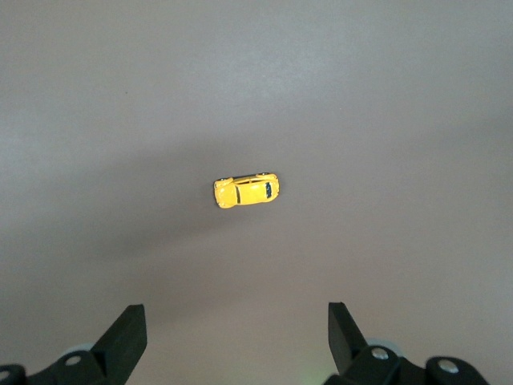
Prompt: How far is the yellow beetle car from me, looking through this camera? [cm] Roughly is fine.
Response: 50 cm

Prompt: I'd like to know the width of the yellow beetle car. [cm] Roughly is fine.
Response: 5 cm

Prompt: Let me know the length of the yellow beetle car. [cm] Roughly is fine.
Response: 11 cm

